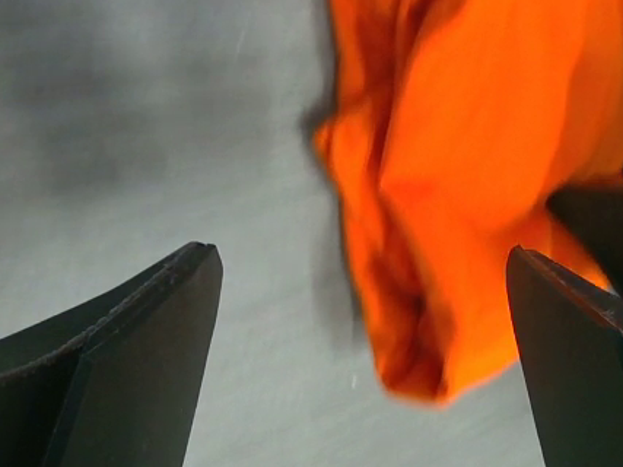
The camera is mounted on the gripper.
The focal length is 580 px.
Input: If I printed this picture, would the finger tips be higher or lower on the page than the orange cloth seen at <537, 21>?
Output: The finger tips are lower in the picture.
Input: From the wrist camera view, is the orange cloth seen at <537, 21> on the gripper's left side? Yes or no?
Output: no
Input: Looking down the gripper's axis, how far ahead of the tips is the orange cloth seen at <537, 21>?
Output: Depth-wise, along the approach, the orange cloth seen at <537, 21> lies in front of the fingers by 87 millimeters.
